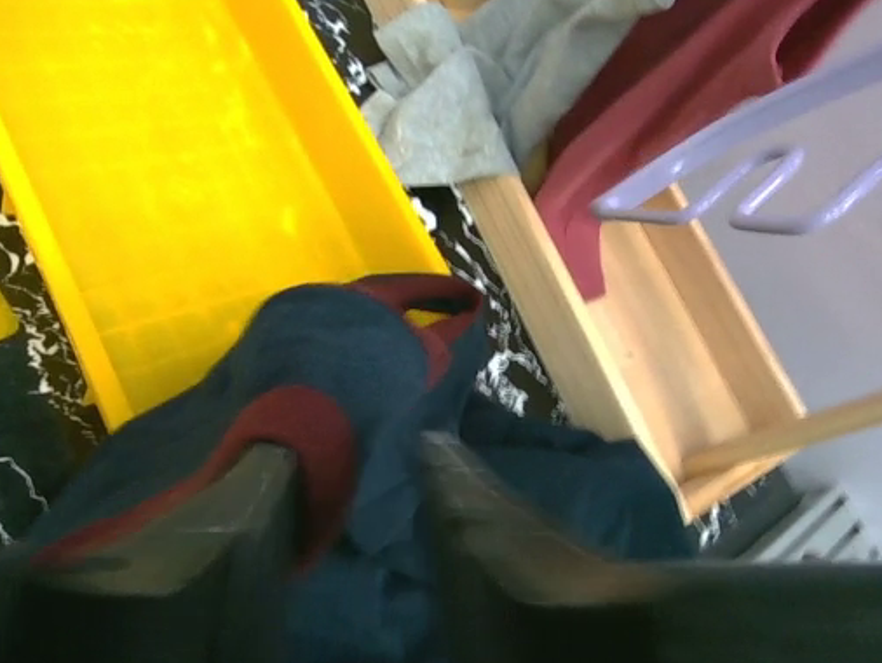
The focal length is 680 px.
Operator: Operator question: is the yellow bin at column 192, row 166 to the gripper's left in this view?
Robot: yes
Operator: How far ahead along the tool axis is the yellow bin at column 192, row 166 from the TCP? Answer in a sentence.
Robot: The approach depth from the fingertips to the yellow bin at column 192, row 166 is about 12.8 inches.
